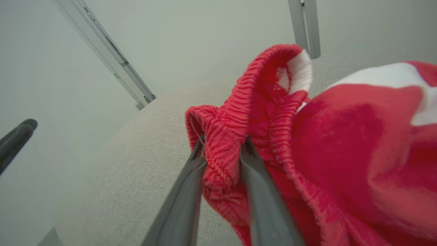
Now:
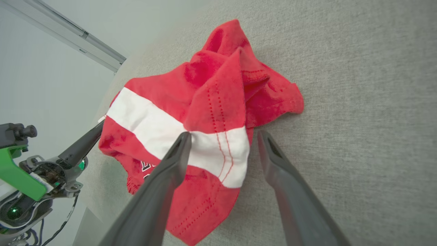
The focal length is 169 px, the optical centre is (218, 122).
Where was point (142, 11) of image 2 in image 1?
[187, 60]
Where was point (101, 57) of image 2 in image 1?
[130, 86]
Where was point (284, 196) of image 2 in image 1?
on the gripper
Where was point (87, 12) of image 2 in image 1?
[137, 47]
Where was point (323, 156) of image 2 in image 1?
out of view
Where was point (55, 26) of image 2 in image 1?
[102, 49]
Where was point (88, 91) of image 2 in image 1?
[105, 112]
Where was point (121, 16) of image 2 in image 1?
[166, 59]
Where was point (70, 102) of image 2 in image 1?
[83, 117]
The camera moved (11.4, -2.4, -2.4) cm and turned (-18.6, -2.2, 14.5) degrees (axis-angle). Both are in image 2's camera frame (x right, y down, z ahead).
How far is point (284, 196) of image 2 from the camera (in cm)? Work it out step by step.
Same point in image 1: it moves with the camera, so can't triangulate
Depth by eye ≈ 6.9 cm
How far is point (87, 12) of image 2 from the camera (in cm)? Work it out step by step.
Same point in image 1: (137, 47)
Lens distortion: too large to triangulate
Depth by eye ≈ 84.8 cm
